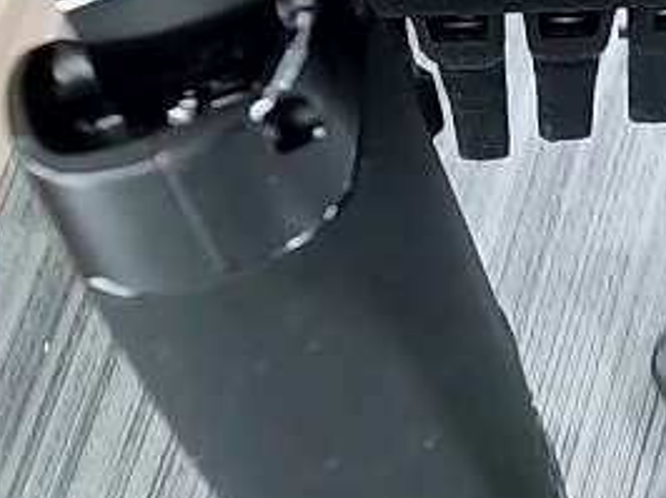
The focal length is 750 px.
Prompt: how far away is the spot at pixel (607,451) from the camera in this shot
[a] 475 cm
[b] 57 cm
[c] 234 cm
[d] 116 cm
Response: [b] 57 cm

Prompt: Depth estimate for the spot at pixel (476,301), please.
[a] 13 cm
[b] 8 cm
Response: [b] 8 cm

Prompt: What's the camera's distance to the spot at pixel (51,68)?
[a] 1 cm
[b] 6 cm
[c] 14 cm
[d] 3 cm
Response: [b] 6 cm

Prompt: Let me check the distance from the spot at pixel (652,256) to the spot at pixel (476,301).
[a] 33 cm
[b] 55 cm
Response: [b] 55 cm

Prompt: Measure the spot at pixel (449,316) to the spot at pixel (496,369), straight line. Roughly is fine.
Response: 1 cm

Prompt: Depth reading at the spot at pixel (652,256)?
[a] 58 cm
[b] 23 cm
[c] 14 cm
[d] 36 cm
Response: [a] 58 cm

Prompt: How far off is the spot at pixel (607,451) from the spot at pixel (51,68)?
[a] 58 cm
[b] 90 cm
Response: [a] 58 cm

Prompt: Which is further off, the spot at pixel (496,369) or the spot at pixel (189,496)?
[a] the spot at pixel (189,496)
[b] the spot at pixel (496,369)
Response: [a] the spot at pixel (189,496)

